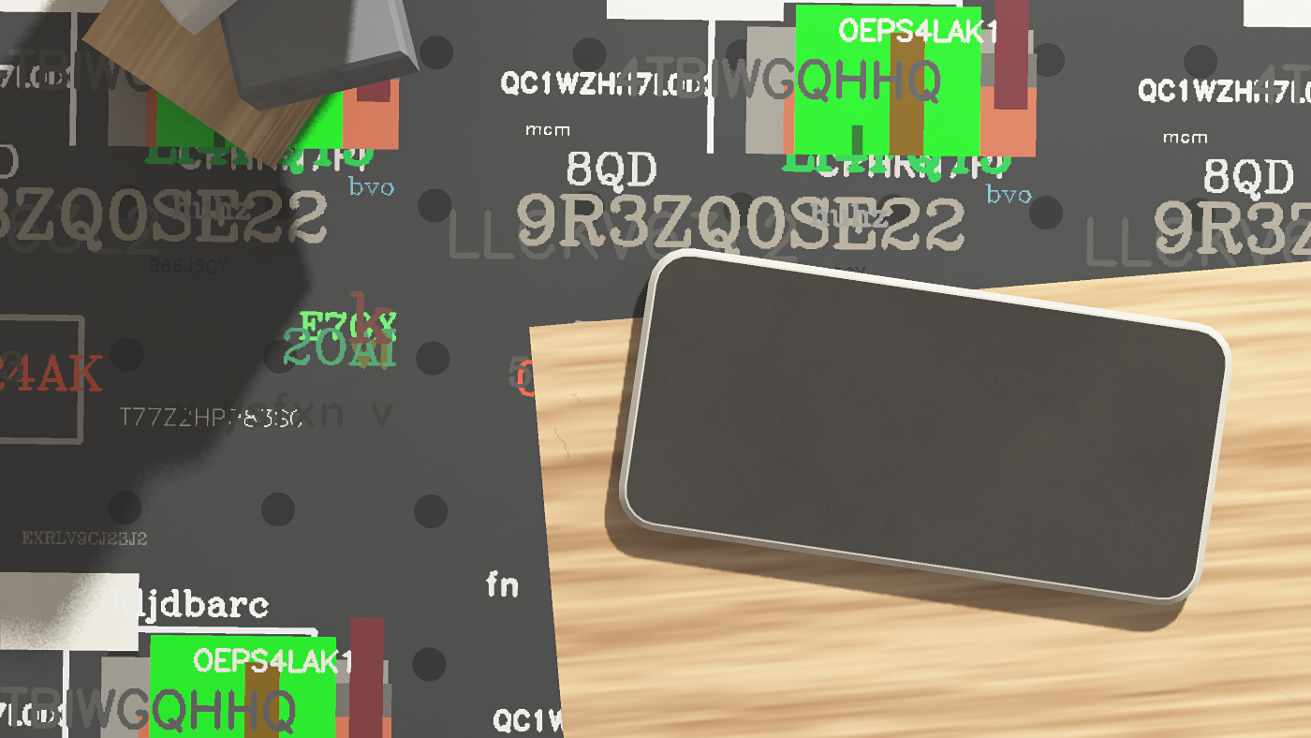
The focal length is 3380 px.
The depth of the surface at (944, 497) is 84.1 cm.
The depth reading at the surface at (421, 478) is 84.9 cm.
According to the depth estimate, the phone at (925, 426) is 84.1 cm from the camera.
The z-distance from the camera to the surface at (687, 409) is 84.1 cm.
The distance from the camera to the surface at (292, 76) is 76.0 cm.
